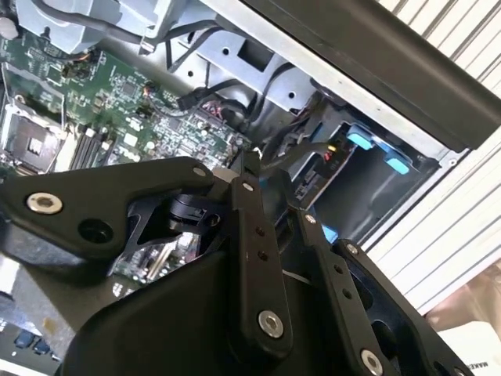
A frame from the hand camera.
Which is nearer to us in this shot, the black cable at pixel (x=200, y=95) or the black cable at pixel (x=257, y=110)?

the black cable at pixel (x=257, y=110)

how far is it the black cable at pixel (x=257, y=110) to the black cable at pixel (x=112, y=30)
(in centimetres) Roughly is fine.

12 cm

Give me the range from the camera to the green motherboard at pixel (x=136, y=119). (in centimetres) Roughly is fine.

34 cm

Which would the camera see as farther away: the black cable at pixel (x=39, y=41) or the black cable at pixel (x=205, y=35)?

the black cable at pixel (x=39, y=41)

